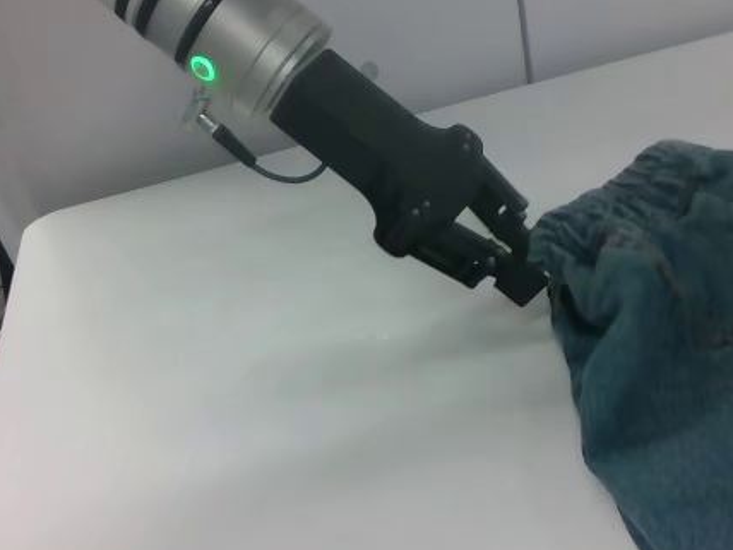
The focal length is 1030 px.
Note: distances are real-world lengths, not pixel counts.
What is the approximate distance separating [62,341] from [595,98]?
0.392 metres

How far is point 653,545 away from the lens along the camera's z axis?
35.0 centimetres

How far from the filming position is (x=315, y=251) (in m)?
0.604

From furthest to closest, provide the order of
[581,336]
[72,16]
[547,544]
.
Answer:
[72,16] > [581,336] > [547,544]

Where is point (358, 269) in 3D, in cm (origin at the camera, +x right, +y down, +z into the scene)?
(-0.4, -0.3, 57.3)

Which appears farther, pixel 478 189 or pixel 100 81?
pixel 100 81

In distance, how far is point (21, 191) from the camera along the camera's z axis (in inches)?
30.01

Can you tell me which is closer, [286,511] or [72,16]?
[286,511]

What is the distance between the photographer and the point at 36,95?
727 millimetres

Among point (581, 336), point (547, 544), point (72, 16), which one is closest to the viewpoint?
point (547, 544)

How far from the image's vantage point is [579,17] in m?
0.756

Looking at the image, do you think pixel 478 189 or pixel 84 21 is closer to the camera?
pixel 478 189

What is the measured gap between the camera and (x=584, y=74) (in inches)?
30.11

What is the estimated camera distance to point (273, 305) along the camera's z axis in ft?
1.827

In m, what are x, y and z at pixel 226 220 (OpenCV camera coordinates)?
(-0.090, -0.035, 0.666)

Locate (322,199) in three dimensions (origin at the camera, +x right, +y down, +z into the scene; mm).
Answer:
(-28, -49, 666)

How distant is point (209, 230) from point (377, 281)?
151 mm

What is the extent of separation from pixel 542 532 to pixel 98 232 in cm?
41.7

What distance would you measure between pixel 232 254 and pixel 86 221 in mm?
148

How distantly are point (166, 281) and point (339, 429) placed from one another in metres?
0.200

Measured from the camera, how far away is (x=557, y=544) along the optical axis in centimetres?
36.8

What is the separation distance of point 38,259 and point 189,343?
18.4 cm

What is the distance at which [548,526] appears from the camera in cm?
37.6
